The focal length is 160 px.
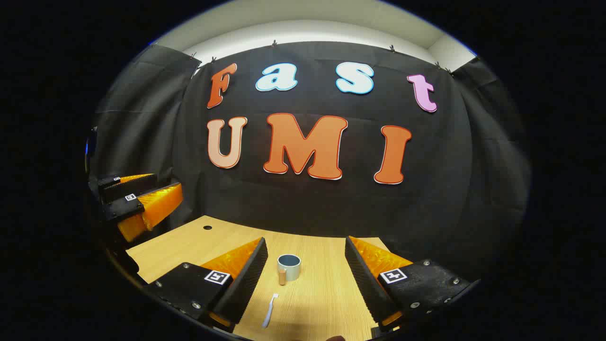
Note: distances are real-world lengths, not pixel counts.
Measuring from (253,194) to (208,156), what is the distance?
445 mm

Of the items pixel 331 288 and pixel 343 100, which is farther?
pixel 343 100

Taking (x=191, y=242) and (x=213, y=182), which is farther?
(x=213, y=182)

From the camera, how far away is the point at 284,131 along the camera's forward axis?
78.3 centimetres

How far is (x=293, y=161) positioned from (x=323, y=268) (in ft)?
1.97

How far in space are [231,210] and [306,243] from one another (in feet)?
1.79

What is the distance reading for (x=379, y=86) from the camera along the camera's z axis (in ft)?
2.14

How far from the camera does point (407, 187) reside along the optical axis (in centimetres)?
69.9

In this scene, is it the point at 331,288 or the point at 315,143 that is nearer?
the point at 331,288

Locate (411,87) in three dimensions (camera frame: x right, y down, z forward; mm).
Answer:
(659, -604, 603)

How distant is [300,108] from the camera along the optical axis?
2.480 feet

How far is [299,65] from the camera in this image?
0.72 m

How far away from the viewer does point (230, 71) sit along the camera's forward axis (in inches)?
30.66

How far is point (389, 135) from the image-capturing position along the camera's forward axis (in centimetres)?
68.2

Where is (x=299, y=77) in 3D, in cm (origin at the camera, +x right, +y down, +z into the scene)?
(-2.5, -64.9, 73.0)

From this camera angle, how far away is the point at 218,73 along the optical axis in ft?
2.57

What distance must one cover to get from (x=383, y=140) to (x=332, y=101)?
14.12 inches

